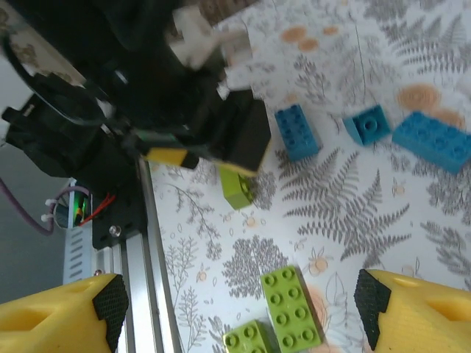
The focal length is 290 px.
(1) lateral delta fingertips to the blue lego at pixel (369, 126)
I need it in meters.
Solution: Right 0.133m.
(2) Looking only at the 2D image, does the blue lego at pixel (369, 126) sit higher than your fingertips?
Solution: Yes.
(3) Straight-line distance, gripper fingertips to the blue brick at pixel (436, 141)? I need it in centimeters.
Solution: 24.6cm.
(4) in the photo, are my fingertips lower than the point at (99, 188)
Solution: Yes.
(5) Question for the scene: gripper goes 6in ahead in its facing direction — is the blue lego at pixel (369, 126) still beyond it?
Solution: Yes.
